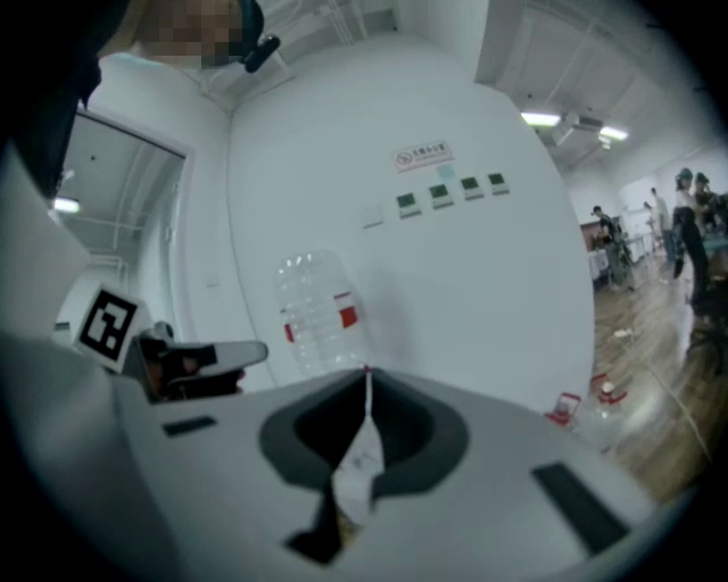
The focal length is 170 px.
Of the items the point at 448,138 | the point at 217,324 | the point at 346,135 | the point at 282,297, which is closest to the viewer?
the point at 282,297

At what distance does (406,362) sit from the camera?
0.64m

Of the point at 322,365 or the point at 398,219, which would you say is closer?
the point at 322,365

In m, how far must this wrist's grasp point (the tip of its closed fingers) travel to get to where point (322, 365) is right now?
0.45

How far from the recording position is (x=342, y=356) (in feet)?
1.69

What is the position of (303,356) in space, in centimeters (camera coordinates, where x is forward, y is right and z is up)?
(47.6, -19.2, -20.7)

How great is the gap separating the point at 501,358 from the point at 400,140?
102.7 centimetres

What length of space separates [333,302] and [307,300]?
7.4 cm

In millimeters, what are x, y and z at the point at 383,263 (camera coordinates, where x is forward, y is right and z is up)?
(658, 66, 95)

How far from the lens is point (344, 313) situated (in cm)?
48.8

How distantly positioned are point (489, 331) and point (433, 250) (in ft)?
1.24

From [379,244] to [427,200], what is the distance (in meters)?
0.26

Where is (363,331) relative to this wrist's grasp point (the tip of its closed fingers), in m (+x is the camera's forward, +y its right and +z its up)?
(0.570, -0.007, -0.124)

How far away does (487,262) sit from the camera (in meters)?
0.57

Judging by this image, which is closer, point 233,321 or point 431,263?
point 431,263

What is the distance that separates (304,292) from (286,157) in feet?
2.81

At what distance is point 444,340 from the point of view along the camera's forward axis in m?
0.60

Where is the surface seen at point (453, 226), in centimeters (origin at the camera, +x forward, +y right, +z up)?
(59.4, 32.9, 23.2)

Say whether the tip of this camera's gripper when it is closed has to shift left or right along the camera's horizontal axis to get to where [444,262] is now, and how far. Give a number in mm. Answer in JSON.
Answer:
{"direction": "right", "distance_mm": 295}

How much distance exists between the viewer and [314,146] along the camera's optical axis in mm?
732

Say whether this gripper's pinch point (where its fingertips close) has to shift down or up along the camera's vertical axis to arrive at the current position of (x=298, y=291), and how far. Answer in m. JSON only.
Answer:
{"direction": "up", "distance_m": 0.041}

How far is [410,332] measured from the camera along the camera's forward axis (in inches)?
24.97

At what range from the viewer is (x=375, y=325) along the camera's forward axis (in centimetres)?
66.5

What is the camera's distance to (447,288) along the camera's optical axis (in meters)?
0.60

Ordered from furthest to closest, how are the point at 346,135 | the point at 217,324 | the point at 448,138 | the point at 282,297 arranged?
the point at 217,324 → the point at 346,135 → the point at 448,138 → the point at 282,297

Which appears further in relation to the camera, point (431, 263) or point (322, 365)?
point (431, 263)

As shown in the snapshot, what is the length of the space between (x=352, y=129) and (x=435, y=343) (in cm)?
107.8
